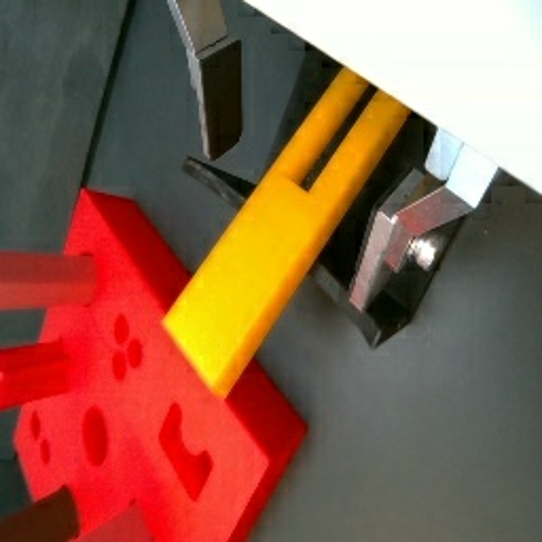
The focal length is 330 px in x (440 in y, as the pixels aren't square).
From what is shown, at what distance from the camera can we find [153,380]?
0.736 ft

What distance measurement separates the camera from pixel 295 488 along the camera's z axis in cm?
22.2

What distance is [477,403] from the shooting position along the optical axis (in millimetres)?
167

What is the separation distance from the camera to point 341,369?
0.205 m

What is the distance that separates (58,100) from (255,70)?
217 mm

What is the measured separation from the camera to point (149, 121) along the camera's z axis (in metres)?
0.307

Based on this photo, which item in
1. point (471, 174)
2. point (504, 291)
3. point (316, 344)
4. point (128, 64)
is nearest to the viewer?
point (471, 174)

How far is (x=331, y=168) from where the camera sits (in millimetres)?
150

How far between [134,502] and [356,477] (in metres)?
0.156

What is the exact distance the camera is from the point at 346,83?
168 mm

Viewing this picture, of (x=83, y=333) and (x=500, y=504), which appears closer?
(x=500, y=504)

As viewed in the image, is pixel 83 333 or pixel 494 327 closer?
pixel 494 327

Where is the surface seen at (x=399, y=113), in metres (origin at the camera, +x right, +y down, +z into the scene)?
(0.063, -0.056, 0.155)

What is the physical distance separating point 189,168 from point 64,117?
0.239 m

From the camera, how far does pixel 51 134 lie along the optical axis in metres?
0.336

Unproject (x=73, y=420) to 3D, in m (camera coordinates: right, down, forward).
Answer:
(-0.164, 0.094, 0.281)

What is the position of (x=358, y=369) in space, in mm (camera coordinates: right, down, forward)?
(57, 44, 199)

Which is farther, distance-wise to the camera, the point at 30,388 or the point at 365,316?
the point at 30,388

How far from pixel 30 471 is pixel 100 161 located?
24.2 cm

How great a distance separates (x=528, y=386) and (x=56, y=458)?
1.158 ft

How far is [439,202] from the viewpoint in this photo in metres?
0.096

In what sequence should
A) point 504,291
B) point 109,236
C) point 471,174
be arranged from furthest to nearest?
point 109,236
point 504,291
point 471,174

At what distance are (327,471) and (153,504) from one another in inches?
4.67
